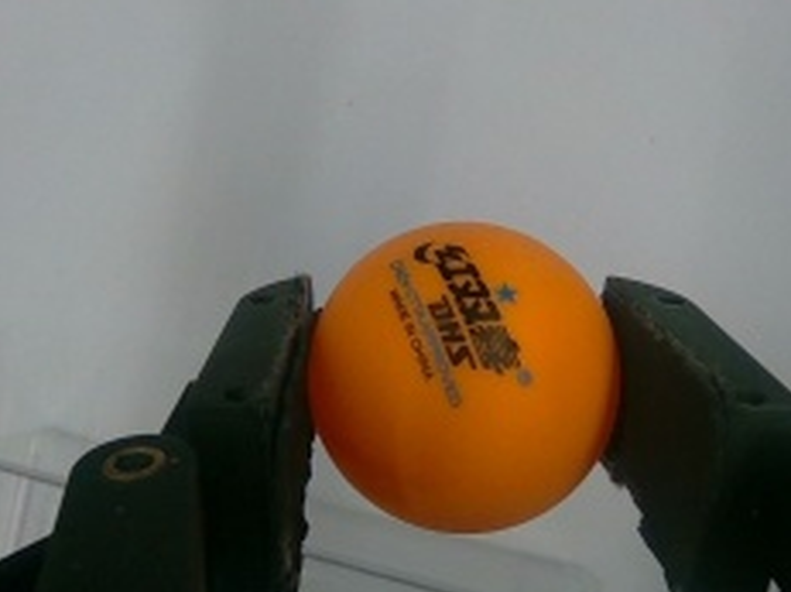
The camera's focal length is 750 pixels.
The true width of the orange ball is 0.033m.
